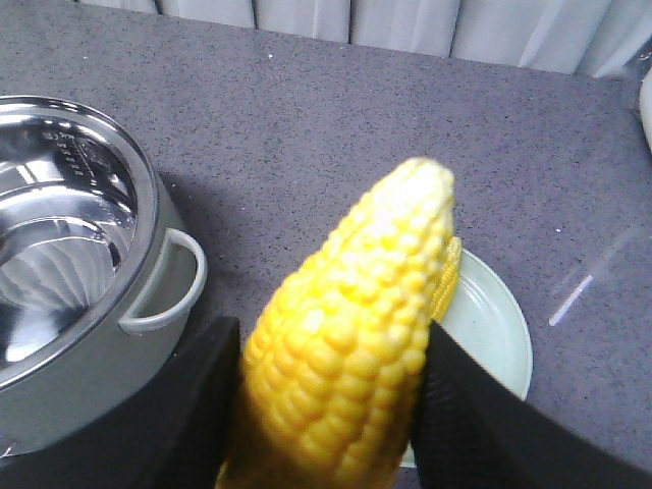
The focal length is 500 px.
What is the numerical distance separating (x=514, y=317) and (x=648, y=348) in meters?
0.119

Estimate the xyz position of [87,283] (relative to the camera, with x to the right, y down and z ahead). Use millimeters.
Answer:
(-201, 46, 431)

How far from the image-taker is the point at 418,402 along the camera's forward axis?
8.1cm

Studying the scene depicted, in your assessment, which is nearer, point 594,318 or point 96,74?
point 594,318

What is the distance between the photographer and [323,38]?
64.9cm

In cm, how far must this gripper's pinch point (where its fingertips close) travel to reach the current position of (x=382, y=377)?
2.8

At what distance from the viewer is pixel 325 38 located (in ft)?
2.129

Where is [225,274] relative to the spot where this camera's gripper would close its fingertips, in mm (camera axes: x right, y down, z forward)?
(-91, 11, 343)

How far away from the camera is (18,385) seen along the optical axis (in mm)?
302

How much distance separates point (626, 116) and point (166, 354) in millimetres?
546

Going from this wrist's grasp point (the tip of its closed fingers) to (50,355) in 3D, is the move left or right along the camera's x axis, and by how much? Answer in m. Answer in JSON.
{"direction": "left", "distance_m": 0.159}

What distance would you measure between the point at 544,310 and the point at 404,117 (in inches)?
10.12

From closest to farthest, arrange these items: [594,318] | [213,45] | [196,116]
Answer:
1. [594,318]
2. [196,116]
3. [213,45]

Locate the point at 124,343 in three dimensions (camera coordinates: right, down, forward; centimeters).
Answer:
(-13.2, 7.6, 33.8)

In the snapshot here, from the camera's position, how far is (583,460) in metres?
0.066

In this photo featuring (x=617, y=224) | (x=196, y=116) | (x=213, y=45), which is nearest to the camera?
(x=617, y=224)

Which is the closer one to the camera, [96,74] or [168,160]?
[168,160]

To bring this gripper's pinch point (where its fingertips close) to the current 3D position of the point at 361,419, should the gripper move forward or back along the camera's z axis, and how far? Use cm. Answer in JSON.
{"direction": "back", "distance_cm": 2.5}

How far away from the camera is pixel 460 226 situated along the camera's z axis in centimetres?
49.4

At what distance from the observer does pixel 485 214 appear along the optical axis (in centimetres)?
50.2

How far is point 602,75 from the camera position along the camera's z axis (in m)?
0.610

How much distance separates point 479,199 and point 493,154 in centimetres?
6.5

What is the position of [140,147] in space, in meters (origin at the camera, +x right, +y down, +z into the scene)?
(-0.134, -0.060, 0.369)

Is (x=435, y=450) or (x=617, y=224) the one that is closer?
(x=435, y=450)

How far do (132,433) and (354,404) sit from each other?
0.040 m

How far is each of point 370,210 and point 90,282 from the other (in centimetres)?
38.8

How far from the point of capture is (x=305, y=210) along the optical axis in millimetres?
503
